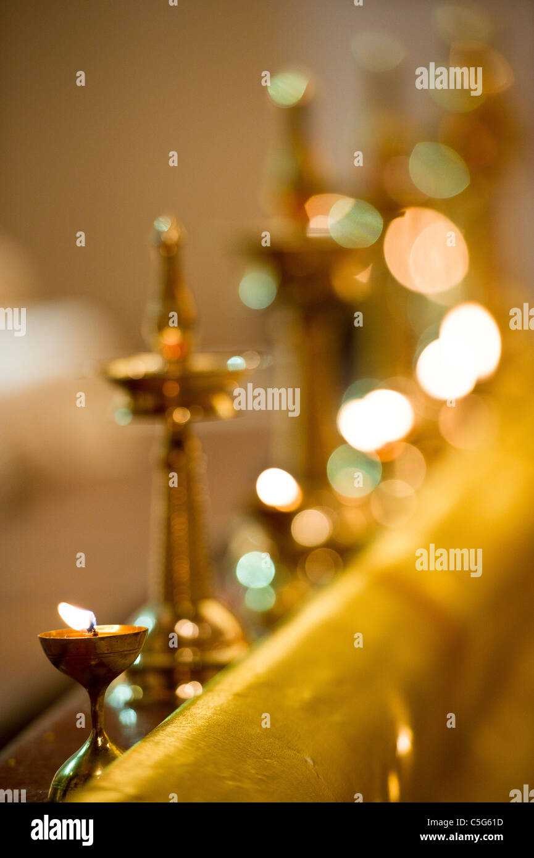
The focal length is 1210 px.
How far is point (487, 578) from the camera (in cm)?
65.7
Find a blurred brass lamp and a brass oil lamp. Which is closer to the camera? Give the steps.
Blurred brass lamp: at (307, 341), depth: about 85.1 cm
Brass oil lamp: at (184, 491), depth: about 66.6 cm
Comparison: 66.6 < 85.1
Answer: brass oil lamp
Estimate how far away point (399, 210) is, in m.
0.938
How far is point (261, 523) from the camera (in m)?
0.838
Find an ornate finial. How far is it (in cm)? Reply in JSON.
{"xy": [291, 149], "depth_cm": 84.5}
